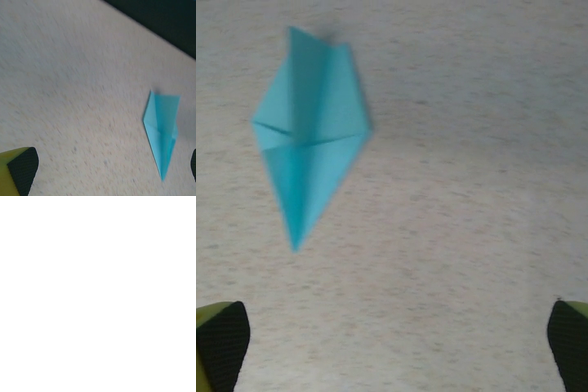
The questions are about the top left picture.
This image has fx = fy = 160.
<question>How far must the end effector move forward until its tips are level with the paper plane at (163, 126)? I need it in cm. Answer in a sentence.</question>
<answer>Measured along the approach axis, the fingertips are short of the paper plane at (163, 126) by 24.5 cm.</answer>
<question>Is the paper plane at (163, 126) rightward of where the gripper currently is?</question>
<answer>yes</answer>
